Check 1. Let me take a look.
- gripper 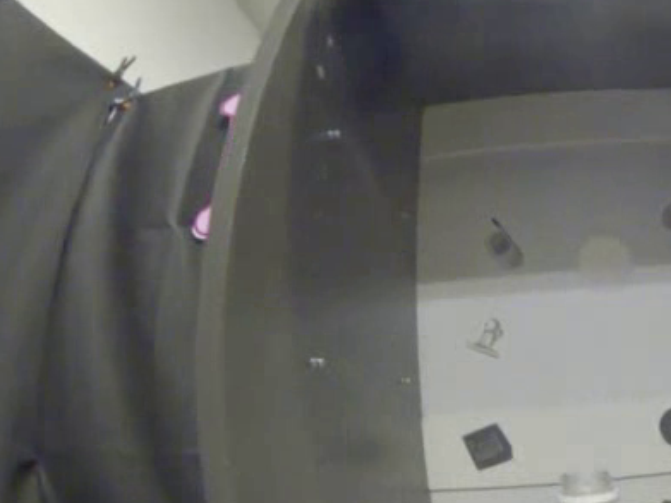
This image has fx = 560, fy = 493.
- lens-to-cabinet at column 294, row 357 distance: 12 inches
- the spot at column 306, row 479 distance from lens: 11 inches
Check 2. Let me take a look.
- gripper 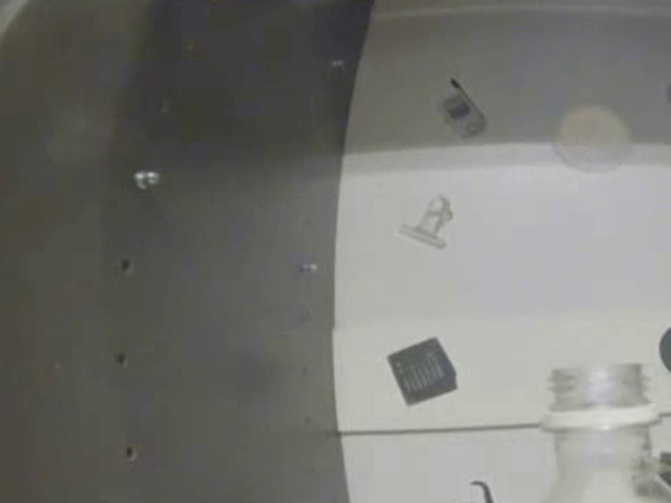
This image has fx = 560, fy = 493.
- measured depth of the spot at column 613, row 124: 15 inches
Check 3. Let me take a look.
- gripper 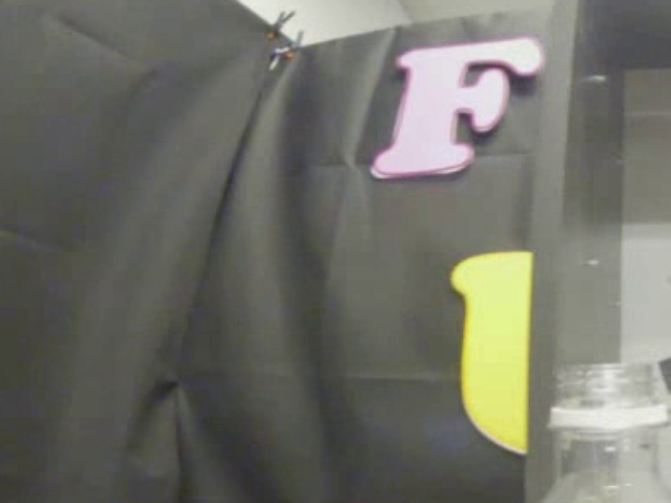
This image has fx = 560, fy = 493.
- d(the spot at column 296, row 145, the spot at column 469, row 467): 30 inches
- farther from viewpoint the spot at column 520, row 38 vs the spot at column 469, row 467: the spot at column 520, row 38
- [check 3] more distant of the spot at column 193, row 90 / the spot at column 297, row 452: the spot at column 193, row 90
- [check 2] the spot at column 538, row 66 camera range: 16 inches
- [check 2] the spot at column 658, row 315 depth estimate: 13 inches
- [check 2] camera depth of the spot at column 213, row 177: 10 inches
